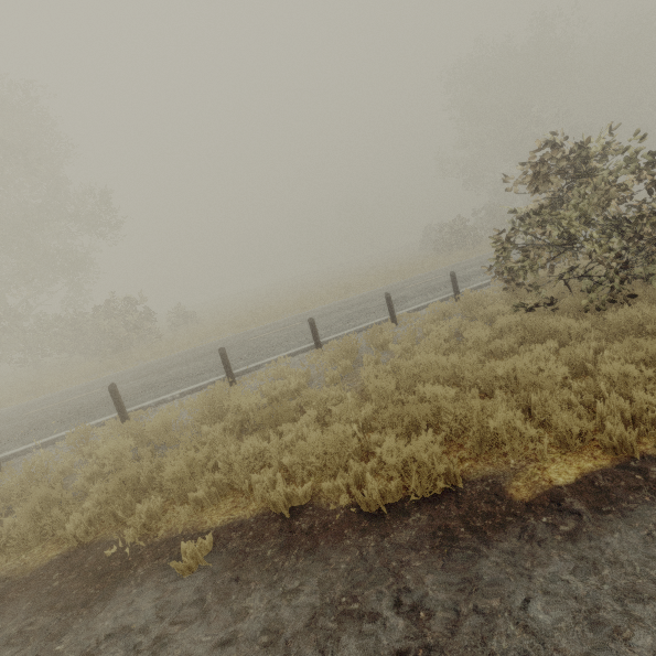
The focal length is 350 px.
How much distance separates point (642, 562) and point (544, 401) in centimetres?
209

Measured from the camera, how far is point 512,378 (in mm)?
5382

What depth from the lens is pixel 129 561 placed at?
4.34m

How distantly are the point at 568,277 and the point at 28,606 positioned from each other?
10156 mm

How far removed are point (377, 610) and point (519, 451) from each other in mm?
2302

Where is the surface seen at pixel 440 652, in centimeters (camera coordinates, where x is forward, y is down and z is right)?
(259, 233, 81)

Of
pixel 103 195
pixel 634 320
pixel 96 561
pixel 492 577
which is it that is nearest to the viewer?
pixel 492 577

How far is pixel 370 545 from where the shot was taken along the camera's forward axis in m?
3.61

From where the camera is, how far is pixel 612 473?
358cm

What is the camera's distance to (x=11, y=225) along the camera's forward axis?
2056cm

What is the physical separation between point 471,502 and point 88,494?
18.1 feet

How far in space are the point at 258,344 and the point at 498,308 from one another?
782 cm

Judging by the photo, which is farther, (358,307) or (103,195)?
(103,195)

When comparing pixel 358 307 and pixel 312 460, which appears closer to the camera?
pixel 312 460

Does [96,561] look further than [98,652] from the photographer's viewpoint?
Yes

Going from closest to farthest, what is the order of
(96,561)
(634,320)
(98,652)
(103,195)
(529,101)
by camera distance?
(98,652)
(96,561)
(634,320)
(103,195)
(529,101)

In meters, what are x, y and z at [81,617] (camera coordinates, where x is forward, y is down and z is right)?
(3.77, 2.98, -2.54)

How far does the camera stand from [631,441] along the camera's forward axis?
365 centimetres

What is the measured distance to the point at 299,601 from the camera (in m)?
3.27

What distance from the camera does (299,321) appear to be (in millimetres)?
14956

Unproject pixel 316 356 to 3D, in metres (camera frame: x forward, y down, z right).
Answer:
(9.63, 0.77, -0.29)

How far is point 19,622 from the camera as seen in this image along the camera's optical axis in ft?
12.9

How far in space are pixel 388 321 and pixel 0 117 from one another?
1208 inches
